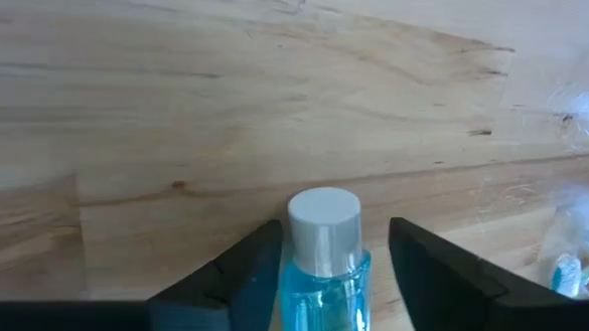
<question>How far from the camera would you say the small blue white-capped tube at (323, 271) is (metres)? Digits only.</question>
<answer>0.097</answer>
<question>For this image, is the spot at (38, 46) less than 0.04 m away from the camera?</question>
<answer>No.</answer>
